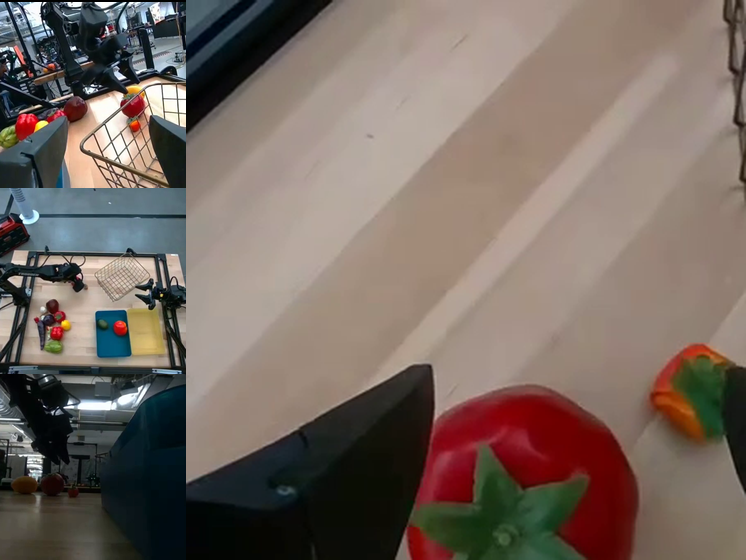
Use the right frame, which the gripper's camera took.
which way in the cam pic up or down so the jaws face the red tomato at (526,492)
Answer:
down
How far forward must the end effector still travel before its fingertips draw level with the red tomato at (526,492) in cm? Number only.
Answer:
1.6
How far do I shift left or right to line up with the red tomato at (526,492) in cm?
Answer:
1.1 to the left
